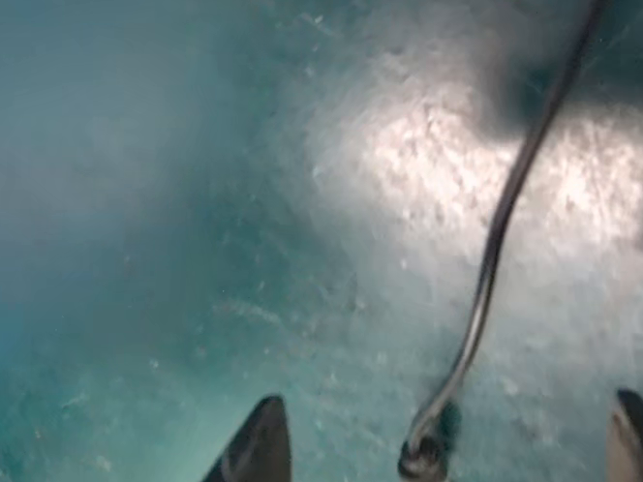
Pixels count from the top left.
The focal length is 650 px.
Question: distance camera the surface at <94, 406>
Give it in centimeters. Digits only.
Answer: 23.9

Question: I'm trying to tell which is farther from the camera, the surface at <196, 147> or the surface at <630, 16>.
Answer: surface at <196, 147>

Question: Of the surface at <437, 46> and the surface at <352, 428>, which sits deeper in the scene?
Answer: surface at <352, 428>

Question: What's the depth of the surface at <177, 367> in this frame? Give it in centimeters. Digits only.
Answer: 20.2

